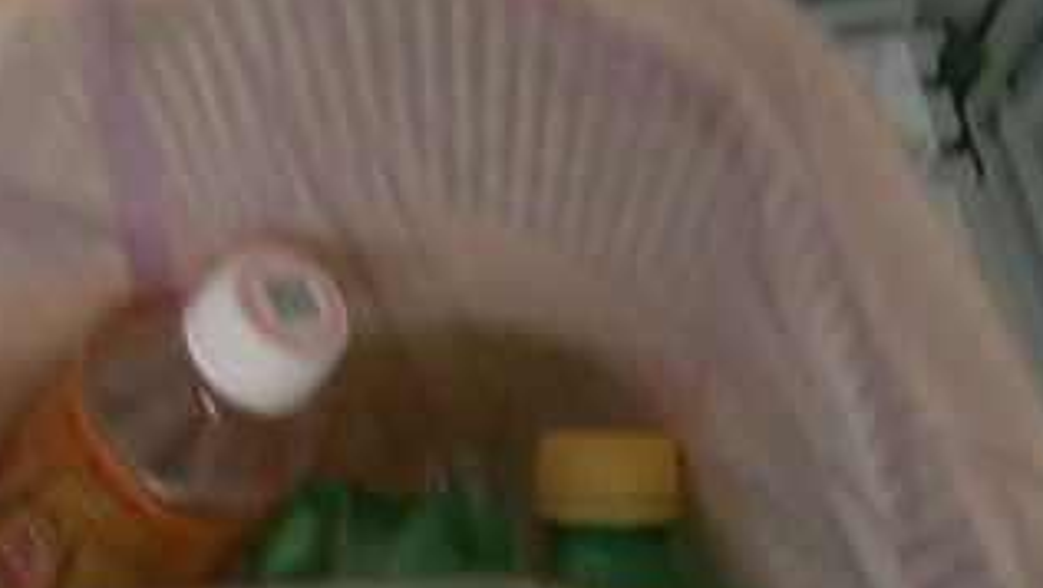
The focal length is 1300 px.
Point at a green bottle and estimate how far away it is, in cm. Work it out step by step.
Location: (608, 490)
Endpoints: (543, 521), (678, 517)
Apparent size = sqrt((678 - 543)^2 + (521 - 517)^2) = 135 px
True size ≈ 2.8 cm
Depth = focal length * true size / apparent size = 1300 * 2.8 / 135 = 27.0 cm
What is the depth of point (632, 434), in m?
0.272
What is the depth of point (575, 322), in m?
0.279
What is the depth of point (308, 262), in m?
0.268
